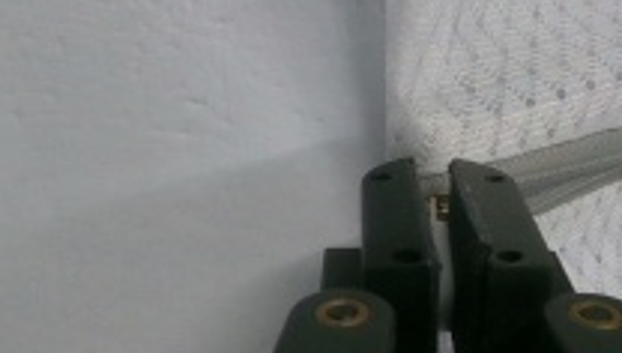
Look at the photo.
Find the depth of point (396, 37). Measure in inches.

about 5.6 in

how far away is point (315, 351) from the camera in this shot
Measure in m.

about 0.069 m

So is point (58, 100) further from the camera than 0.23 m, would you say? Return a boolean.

false

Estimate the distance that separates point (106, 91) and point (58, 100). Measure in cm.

about 0.8 cm

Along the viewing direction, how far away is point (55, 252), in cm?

about 10.4 cm

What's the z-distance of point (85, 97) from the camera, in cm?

about 11.4 cm

